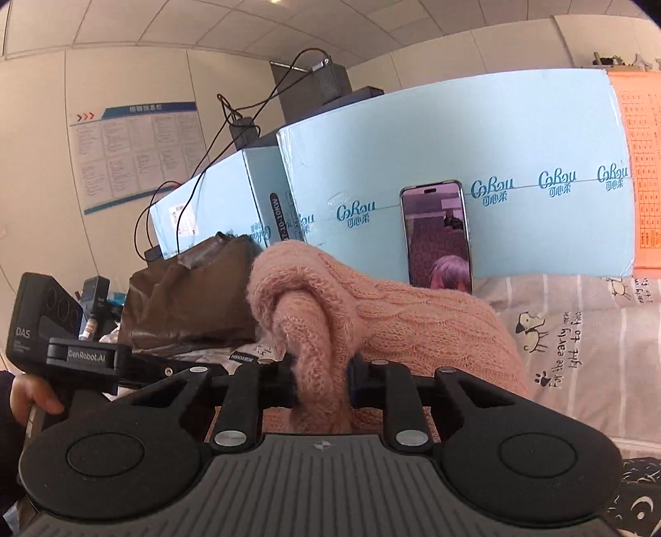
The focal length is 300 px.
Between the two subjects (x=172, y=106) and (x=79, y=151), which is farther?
(x=172, y=106)

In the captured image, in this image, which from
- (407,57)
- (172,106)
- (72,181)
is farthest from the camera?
(407,57)

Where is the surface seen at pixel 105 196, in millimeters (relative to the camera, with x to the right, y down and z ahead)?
(-1491, -546, 1714)

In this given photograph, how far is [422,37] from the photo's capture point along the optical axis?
2.877 meters

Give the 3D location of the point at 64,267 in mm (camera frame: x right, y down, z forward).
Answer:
(-1642, -49, 1476)

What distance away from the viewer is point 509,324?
0.245 m

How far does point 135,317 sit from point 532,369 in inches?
21.19

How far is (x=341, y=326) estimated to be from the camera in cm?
10.5

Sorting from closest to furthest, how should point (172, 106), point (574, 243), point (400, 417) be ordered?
point (400, 417), point (574, 243), point (172, 106)

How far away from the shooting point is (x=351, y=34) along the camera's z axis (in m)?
2.696

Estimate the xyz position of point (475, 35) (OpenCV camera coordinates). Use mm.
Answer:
(1931, -2971, 2576)

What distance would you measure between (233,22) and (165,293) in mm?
2765

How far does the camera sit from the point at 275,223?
496mm

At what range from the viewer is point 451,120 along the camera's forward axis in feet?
0.984

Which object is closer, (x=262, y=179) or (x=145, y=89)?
(x=262, y=179)

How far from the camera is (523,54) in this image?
7.661 ft

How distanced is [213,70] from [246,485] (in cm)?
328.7

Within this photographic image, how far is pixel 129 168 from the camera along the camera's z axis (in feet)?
6.091

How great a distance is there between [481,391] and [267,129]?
132.09 inches

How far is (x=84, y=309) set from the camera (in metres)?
0.516

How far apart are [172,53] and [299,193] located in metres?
2.813

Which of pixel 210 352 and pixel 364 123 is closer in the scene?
pixel 364 123

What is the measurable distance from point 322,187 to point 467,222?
0.188 m
